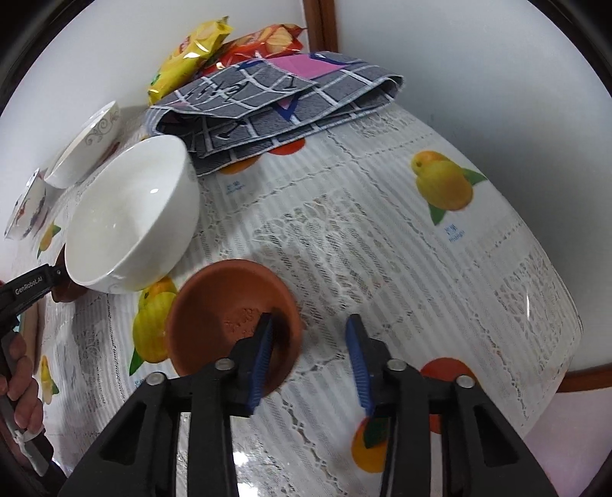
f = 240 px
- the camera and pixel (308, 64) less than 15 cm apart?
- no
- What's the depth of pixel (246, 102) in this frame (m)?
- 0.189 m
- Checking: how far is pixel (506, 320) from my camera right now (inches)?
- 4.4 in
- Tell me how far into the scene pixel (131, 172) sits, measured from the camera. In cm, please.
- 14.6 cm
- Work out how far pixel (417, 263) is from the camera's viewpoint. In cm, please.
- 13.8 cm
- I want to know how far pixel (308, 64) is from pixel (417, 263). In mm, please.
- 255 mm
